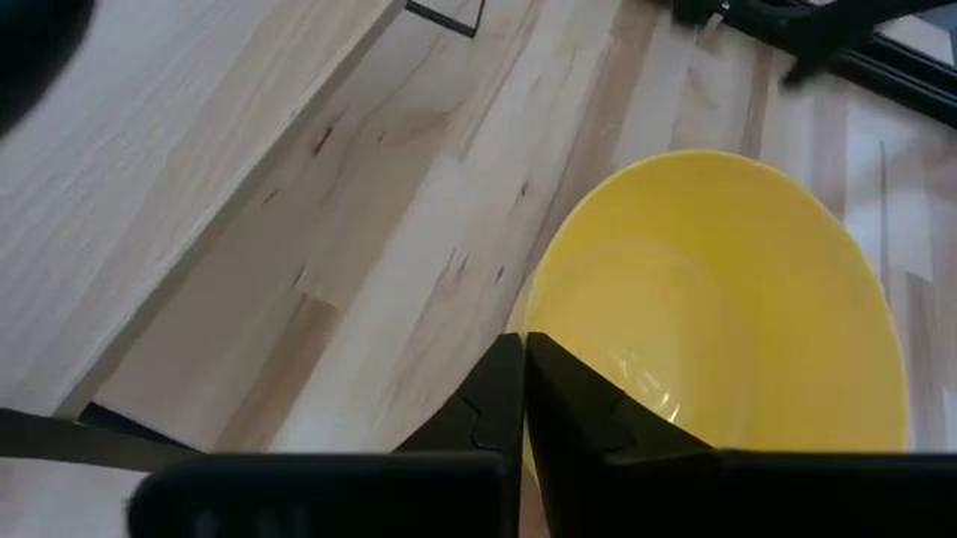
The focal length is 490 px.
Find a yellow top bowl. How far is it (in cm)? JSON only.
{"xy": [706, 289], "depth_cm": 16.3}
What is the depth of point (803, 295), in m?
0.15
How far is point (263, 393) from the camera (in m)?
0.28
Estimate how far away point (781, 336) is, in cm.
15.6
